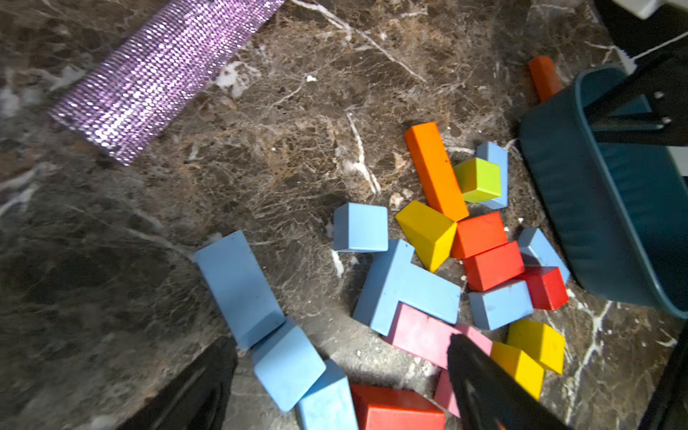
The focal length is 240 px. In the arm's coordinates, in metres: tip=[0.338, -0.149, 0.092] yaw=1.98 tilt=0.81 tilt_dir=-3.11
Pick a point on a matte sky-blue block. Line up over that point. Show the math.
Matte sky-blue block: pixel (287, 362)
Going straight down, the gripper lands at: (297, 318)
Error right in the image ≈ -0.012 m
Error up in the image ≈ -0.017 m
Image right, in the arm's axes = (cos(yaw), sin(yaw)) = (cos(1.98), sin(1.98)) = (-0.398, 0.917)
Image up, in the arm's axes = (-sin(yaw), cos(yaw)) = (-0.917, -0.398)
Move = error right × image right + error up × image up = -0.012 × (-0.398, 0.917) + (-0.017) × (-0.917, -0.398) = (0.020, -0.004) m
Goal = tip + move = (0.338, -0.149) + (0.020, -0.004) = (0.358, -0.153) m
Distance to move = √(0.020² + (-0.004)²) = 0.02040 m
Already lined up (within 0.02 m)? 0.02040 ≥ 0.02, so no
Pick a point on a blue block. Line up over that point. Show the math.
Blue block: pixel (230, 269)
Going straight down, the gripper lands at: (297, 318)
Error right in the image ≈ -0.044 m
Error up in the image ≈ 0.029 m
Image right, in the arm's axes = (cos(yaw), sin(yaw)) = (cos(1.98), sin(1.98)) = (-0.398, 0.917)
Image up, in the arm's axes = (-sin(yaw), cos(yaw)) = (-0.917, -0.398)
Move = error right × image right + error up × image up = -0.044 × (-0.398, 0.917) + 0.029 × (-0.917, -0.398) = (-0.009, -0.052) m
Goal = tip + move = (0.338, -0.149) + (-0.009, -0.052) = (0.329, -0.201) m
Distance to move = √((-0.009)² + (-0.052)²) = 0.053 m
Already lined up (within 0.02 m)? 0.053 ≥ 0.02, so no
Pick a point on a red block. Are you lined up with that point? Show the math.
Red block: pixel (491, 267)
Going straight down, the gripper lands at: (297, 318)
Error right in the image ≈ 0.169 m
Error up in the image ≈ 0.033 m
Image right, in the arm's axes = (cos(yaw), sin(yaw)) = (cos(1.98), sin(1.98)) = (-0.398, 0.917)
Image up, in the arm's axes = (-sin(yaw), cos(yaw)) = (-0.917, -0.398)
Move = error right × image right + error up × image up = 0.169 × (-0.398, 0.917) + 0.033 × (-0.917, -0.398) = (-0.098, 0.142) m
Goal = tip + move = (0.338, -0.149) + (-0.098, 0.142) = (0.240, -0.007) m
Distance to move = √((-0.098)² + 0.142²) = 0.173 m
Lined up (within 0.02 m)? 0.173 ≥ 0.02, so no
